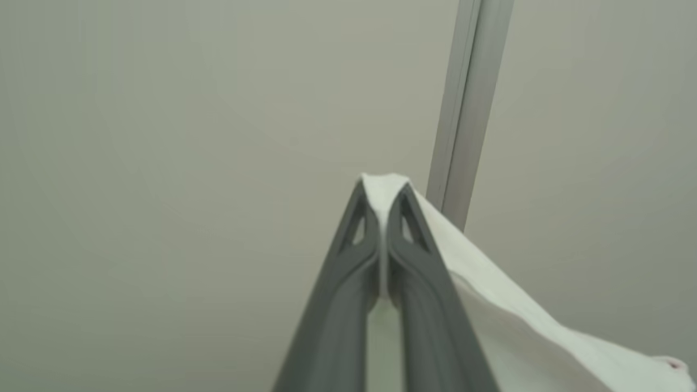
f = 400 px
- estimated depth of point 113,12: 14.5 inches.
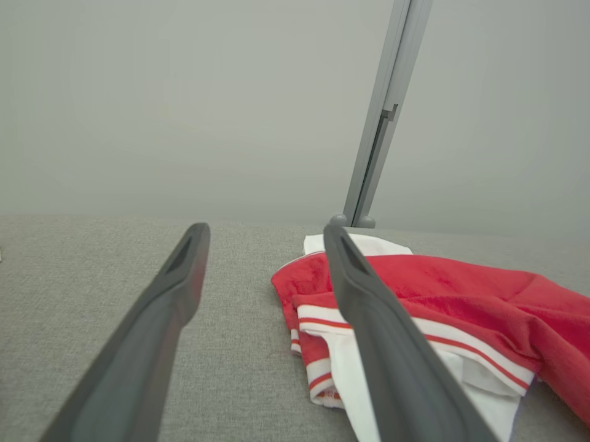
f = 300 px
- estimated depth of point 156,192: 25.7 inches.
